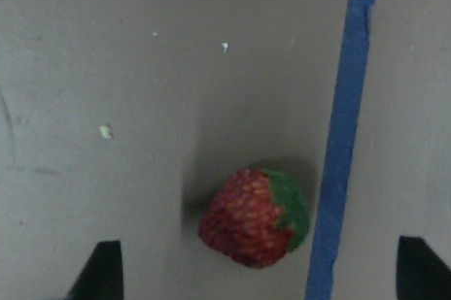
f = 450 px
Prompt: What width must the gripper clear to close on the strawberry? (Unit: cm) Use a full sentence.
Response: Width-wise, the strawberry comes in at 3.3 cm.

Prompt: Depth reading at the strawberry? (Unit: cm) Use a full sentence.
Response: The range from the camera to the strawberry is 15.0 cm.

